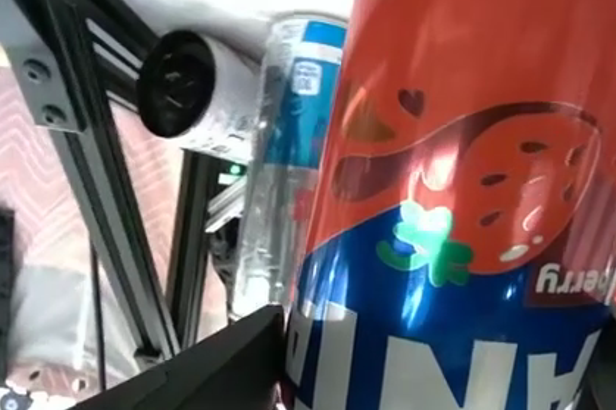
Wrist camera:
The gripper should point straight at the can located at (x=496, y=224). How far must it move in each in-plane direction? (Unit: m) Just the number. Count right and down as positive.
[0.01, -0.03]
